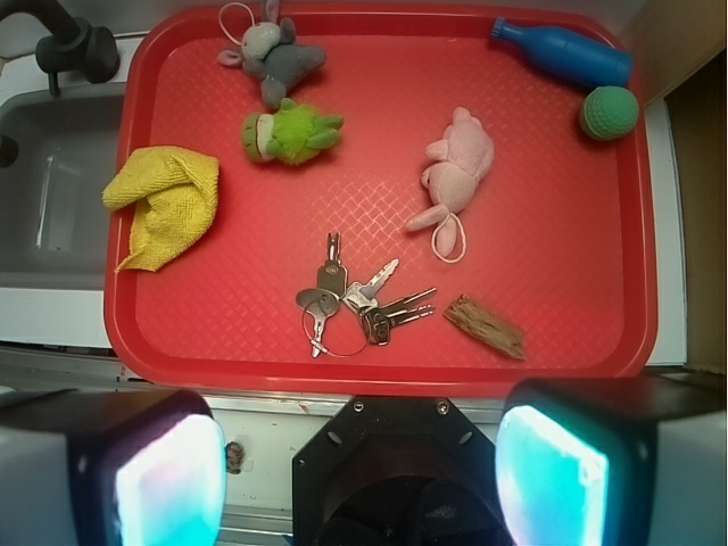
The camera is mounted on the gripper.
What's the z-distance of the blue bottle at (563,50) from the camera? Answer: 27.4 cm
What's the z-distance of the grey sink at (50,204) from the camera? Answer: 31.5 cm
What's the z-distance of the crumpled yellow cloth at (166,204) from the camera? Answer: 27.7 cm
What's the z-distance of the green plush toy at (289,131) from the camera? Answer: 27.2 cm
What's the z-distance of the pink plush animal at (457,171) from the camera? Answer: 26.0 cm
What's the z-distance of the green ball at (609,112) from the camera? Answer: 26.3 cm
